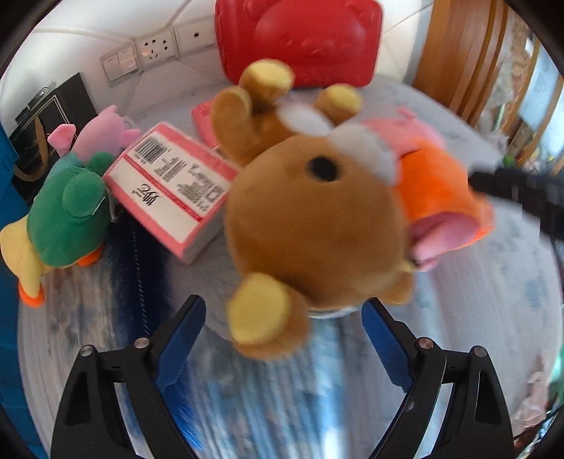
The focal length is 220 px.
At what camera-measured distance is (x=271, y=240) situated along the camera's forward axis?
3.55 inches

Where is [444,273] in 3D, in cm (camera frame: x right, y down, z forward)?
(15.9, 3.3, 16.9)

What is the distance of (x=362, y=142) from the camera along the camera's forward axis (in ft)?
0.300

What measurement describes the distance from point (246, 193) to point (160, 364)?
80mm

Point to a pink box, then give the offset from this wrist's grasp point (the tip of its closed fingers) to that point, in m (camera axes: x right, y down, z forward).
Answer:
(169, 187), offset (-0.089, -0.076, 0.021)

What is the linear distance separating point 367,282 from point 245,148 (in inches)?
3.98

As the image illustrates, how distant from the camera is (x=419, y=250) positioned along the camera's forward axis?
0.136 meters

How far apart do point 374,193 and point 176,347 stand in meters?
0.105

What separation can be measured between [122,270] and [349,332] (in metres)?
0.212

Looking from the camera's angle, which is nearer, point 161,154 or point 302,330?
point 302,330

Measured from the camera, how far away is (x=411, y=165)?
146mm

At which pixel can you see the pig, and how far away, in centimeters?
[441,191], 12.2 centimeters

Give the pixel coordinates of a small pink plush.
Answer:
(102, 134)

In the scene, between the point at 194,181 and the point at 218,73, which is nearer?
the point at 194,181

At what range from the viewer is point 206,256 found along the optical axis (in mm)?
180

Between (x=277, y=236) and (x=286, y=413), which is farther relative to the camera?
(x=286, y=413)

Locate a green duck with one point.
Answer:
(67, 219)

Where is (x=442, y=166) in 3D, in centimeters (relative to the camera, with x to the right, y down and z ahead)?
(12.4, -5.7, 12.9)

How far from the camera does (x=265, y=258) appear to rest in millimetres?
93

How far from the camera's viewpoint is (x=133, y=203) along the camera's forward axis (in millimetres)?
142

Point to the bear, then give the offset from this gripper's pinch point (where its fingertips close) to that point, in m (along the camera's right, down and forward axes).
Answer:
(310,226), offset (0.011, -0.040, -0.047)

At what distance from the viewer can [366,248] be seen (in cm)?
8.6
